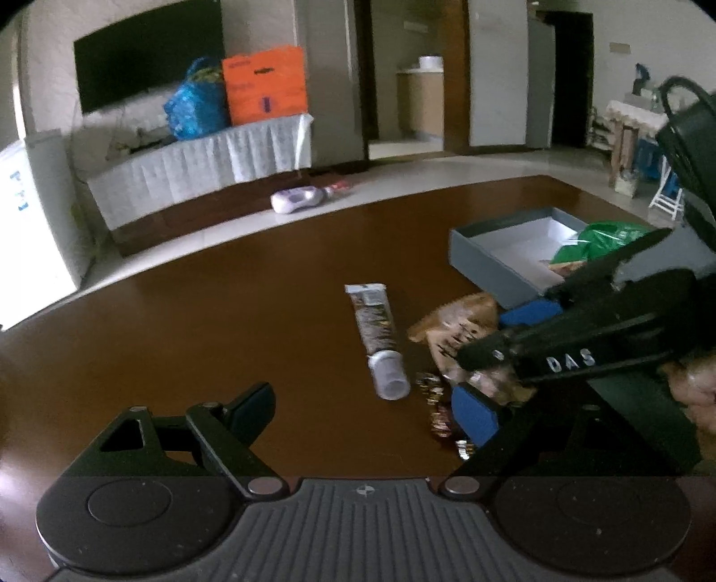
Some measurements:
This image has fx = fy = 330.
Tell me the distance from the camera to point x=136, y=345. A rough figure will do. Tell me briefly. 25 centimeters.
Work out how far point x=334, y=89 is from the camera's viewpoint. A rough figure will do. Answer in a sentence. That's 178 centimeters.
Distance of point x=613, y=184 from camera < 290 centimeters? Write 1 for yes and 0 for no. 1
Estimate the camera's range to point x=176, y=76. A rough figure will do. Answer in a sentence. That's 130 centimeters.
